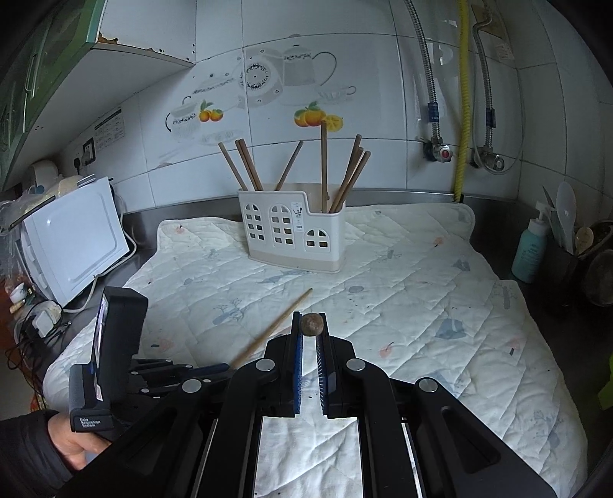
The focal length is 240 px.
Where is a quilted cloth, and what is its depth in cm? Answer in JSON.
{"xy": [420, 305], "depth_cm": 30.9}
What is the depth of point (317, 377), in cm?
22.8
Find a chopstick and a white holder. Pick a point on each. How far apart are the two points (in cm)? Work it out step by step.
Chopstick: pixel (288, 166), depth ~ 40.9 cm
White holder: pixel (286, 230), depth ~ 40.2 cm
Difference across the image ~ 12.1 cm
Depth difference = 40.9 - 40.2 = 0.7 cm
Total distance = sqrt(difference across the image**2 + depth difference**2) = sqrt(12.1**2 + 0.7**2) = 12.1 cm
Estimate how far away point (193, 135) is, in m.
0.46
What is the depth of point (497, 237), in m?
0.44
